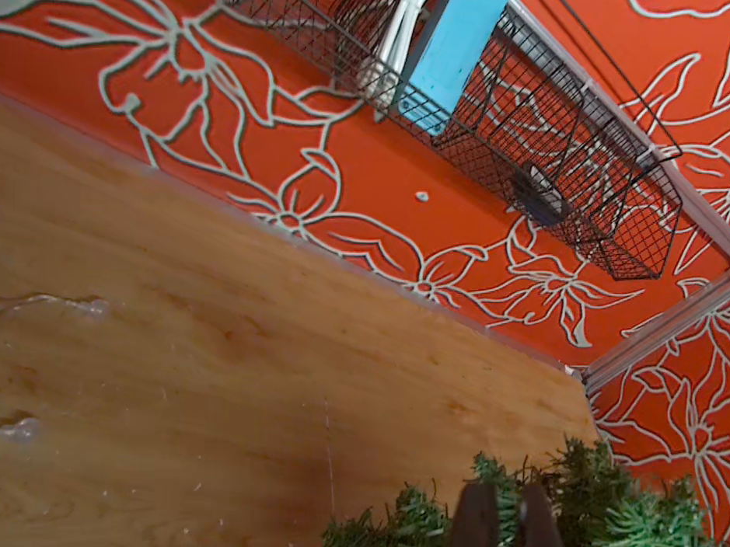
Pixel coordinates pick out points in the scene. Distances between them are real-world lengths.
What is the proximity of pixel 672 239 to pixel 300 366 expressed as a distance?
1.981 ft

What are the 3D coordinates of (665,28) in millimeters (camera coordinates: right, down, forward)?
(350, -271, 529)

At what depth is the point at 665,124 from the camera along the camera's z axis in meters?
0.623

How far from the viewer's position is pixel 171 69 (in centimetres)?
60.0

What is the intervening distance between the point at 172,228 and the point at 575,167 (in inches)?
19.35

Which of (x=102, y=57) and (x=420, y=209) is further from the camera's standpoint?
(x=420, y=209)

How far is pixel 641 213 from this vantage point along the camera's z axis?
0.737 m

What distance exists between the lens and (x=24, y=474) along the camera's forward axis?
449 millimetres

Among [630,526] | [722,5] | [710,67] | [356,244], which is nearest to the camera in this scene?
[630,526]

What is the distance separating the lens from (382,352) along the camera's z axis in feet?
2.343

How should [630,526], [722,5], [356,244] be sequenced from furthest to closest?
[356,244], [722,5], [630,526]

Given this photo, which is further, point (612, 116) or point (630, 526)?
point (612, 116)

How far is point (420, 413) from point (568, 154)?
1.230 ft

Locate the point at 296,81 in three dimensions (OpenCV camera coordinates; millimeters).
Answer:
(-70, -201, 606)

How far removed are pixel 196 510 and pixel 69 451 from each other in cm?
10.0

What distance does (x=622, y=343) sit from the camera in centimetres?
99.1

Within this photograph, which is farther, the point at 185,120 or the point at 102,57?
the point at 185,120

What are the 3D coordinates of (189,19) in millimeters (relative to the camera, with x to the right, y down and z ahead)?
(-165, -237, 562)

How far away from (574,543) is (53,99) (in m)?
0.624

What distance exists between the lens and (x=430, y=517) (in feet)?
1.182

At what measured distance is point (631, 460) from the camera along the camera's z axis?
937 millimetres

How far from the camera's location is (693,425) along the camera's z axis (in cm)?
85.2

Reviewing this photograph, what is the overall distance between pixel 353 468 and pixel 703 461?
0.639 metres
